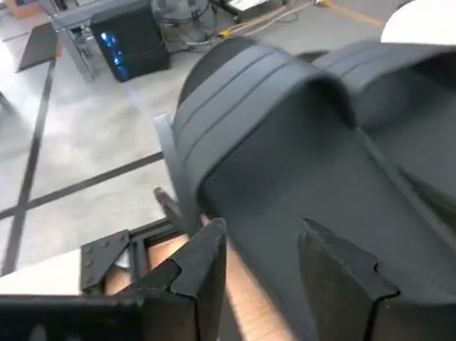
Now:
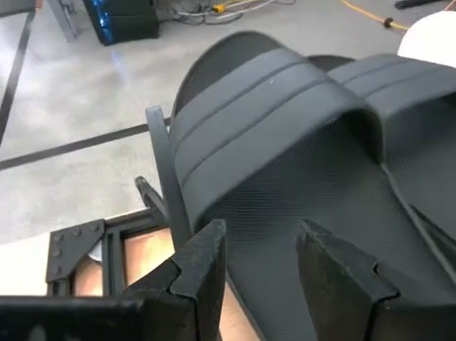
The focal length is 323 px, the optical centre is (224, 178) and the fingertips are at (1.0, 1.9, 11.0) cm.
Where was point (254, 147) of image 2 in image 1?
[237, 121]
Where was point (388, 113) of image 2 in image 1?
[360, 85]
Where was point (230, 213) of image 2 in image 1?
[229, 192]
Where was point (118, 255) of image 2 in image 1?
[143, 261]
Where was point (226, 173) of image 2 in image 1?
[219, 150]
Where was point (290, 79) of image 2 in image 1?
[266, 64]
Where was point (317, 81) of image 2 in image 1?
[288, 62]
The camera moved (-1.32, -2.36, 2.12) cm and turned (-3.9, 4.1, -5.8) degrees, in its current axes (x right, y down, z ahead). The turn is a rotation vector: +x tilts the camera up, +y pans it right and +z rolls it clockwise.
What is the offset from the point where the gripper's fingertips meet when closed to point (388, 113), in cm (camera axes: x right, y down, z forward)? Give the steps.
Match in image 1: (360, 85)
Lens distortion: small
With the camera's turn undone = (360, 85) rotated by (3.9, -4.1, 5.8) degrees = (346, 77)
Parallax in x = 346 - 388 = -42 px
Pixels from centre = 346 - 224 = 122 px
Depth = (focal length * move right - pixels from centre * move ahead) / parallax = (323 * (-1.32) - 122 * 2.12) / (-42) = (-426.36 - 258.64) / (-42) = -685 / (-42) = 16.3 cm
Right of the camera = (x - centre x) * depth / focal length = (388 - 224) * 16.3 / 323 = 8.3 cm
Down from the camera = (y - centre y) * depth / focal length = (113 - 178) * 16.3 / 323 = -3.3 cm
Offset = (right, down, depth) - fingertips = (8.3, -3.3, 16.3) - (1.0, 1.9, 11.0) = (7.3, -5.2, 5.3) cm
Between the fingers? no
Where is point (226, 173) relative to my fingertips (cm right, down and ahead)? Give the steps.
Match in image 1: (219, 150)
Lens distortion: small
With the camera's turn undone = (219, 150) rotated by (3.9, -4.1, 5.8) degrees = (200, 126)
Parallax in y = 126 - 173 = -47 px
Pixels from centre = 126 - 178 = -52 px
Depth = (focal length * move down - pixels from centre * move ahead) / parallax = (323 * (-2.36) - (-52) * 2.12) / (-47) = (-762.28 - (-110.24)) / (-47) = -652.04 / (-47) = 13.9 cm
Right of the camera = (x - centre x) * depth / focal length = (226 - 224) * 13.9 / 323 = 0.1 cm
Down from the camera = (y - centre y) * depth / focal length = (173 - 178) * 13.9 / 323 = -0.2 cm
Offset = (right, down, depth) - fingertips = (0.1, -0.2, 13.9) - (1.0, 1.9, 11.0) = (-0.9, -2.1, 2.9) cm
Between the fingers? no
